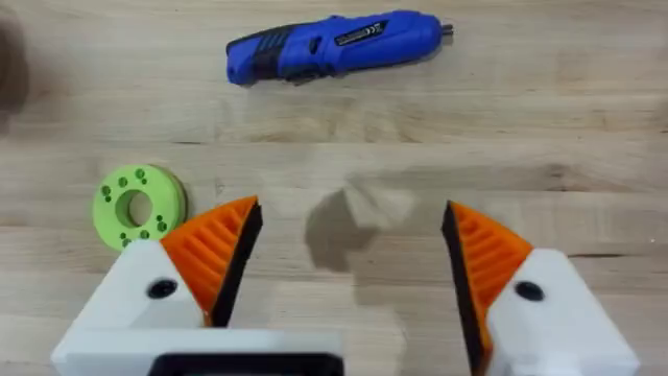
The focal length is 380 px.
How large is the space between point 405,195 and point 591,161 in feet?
0.575

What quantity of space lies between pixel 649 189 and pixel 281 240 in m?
0.348

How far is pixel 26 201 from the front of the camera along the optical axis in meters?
0.411

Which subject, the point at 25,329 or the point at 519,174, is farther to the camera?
the point at 25,329

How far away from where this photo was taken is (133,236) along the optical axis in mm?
374

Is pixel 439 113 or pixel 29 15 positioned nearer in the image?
pixel 439 113

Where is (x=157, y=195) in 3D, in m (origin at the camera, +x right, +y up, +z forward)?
(-0.178, -0.013, 0.375)

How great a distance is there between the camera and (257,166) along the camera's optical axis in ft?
1.276

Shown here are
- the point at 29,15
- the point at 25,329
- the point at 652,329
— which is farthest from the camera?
the point at 29,15

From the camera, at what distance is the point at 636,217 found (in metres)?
0.349

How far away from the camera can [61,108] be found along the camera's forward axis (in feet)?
1.369

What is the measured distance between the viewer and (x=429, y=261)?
364 millimetres

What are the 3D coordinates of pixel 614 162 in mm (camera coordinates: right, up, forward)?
(257, 19, 355)

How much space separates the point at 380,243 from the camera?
0.370 meters

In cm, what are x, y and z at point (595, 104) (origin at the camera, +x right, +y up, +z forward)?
(24.4, 7.4, 36.1)

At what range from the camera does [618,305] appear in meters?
0.344

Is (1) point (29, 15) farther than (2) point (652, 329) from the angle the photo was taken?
Yes

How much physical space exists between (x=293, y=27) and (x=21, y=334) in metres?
0.422

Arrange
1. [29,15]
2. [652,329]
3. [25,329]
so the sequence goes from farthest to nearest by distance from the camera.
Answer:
1. [29,15]
2. [25,329]
3. [652,329]

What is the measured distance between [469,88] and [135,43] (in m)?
0.357

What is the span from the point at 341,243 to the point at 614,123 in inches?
11.06

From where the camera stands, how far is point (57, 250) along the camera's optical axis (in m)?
0.402

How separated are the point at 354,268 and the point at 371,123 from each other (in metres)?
0.144
